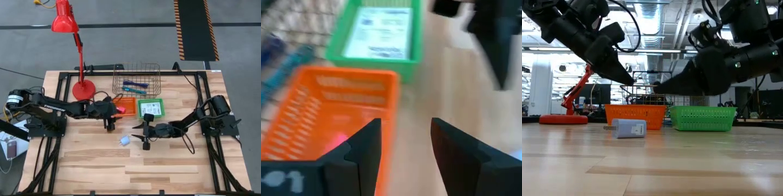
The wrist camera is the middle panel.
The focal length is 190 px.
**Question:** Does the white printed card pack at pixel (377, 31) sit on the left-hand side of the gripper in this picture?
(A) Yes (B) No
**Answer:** (A) Yes

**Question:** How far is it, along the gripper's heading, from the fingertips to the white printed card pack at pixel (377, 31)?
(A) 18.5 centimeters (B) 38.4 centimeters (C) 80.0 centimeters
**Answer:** (A) 18.5 centimeters

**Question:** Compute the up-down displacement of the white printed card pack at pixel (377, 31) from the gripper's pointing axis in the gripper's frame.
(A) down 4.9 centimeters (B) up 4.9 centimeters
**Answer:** (B) up 4.9 centimeters

